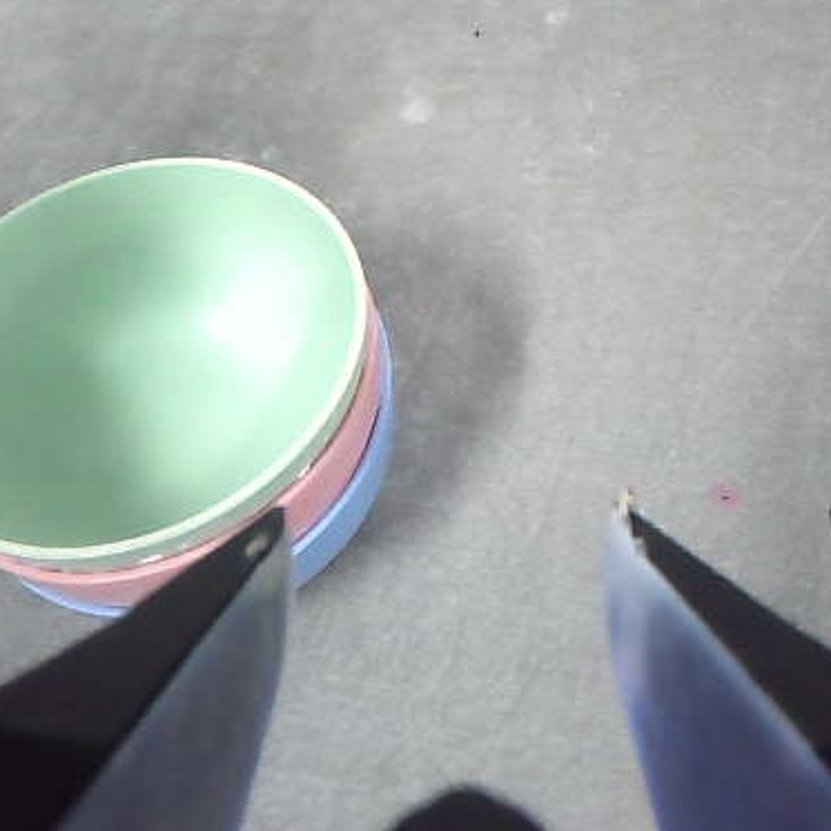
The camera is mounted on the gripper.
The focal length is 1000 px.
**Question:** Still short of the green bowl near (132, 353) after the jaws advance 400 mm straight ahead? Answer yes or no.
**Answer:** no

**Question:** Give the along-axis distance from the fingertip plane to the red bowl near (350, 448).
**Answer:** 169 mm

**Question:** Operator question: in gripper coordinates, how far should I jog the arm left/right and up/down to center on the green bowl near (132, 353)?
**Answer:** 124 mm left; 75 mm down

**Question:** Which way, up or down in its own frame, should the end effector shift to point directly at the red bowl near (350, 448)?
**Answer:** down

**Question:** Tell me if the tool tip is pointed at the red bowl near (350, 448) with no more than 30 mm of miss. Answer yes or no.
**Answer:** no

